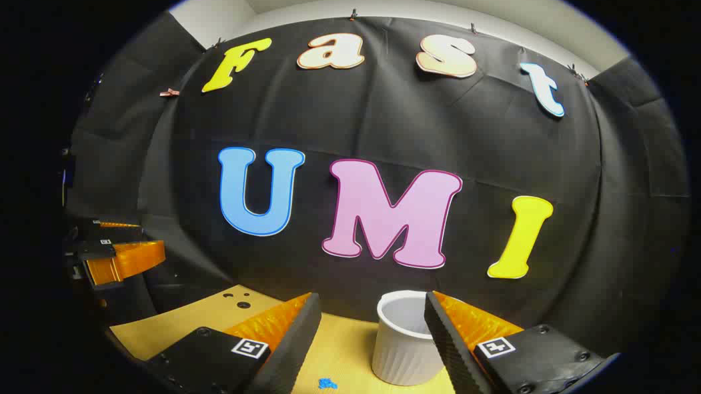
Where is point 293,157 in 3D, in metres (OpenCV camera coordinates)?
(-0.173, -0.135, 0.612)

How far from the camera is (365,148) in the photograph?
570 mm

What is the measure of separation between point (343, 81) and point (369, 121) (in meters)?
0.181

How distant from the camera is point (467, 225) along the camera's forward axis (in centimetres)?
52.2

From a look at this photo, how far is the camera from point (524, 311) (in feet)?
1.574

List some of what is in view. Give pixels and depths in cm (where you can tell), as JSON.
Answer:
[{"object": "ribbed bin", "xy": [405, 345], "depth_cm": 28.5}, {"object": "desktop", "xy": [211, 321]}, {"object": "blue scrap", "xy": [326, 383]}]

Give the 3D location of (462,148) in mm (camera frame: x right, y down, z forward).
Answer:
(303, -155, 512)

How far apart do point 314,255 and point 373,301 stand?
0.259 metres

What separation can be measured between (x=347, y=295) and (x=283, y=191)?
0.432 meters

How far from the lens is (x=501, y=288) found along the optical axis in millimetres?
502

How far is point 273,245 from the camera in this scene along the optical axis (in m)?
0.667

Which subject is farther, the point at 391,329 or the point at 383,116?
the point at 383,116

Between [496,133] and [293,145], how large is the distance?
0.604m

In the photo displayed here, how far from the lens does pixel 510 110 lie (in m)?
0.462

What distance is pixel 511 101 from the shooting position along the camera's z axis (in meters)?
0.457

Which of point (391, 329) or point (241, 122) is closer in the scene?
point (391, 329)

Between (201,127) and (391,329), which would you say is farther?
(201,127)

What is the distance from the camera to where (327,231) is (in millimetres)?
621
